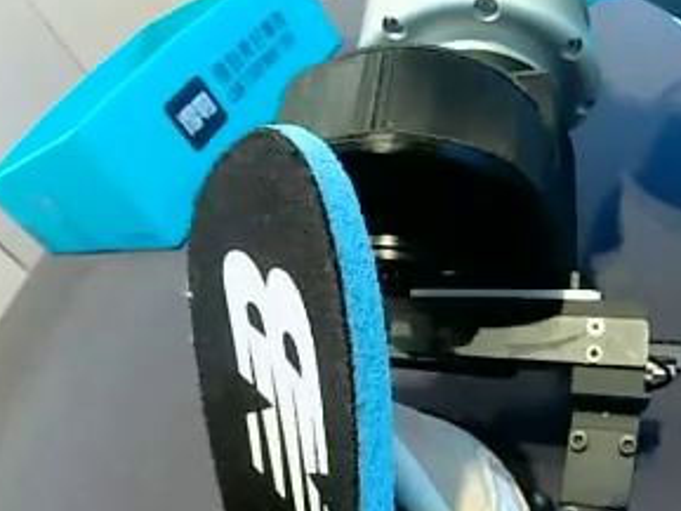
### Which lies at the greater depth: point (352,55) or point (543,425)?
Point (543,425)

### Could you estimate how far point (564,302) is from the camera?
12.3 centimeters

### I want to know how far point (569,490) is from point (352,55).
11.8 centimeters

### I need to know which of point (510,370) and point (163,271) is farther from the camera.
Point (163,271)

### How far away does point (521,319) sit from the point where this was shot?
12.8 centimeters

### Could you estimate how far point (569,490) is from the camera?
11.1 centimeters

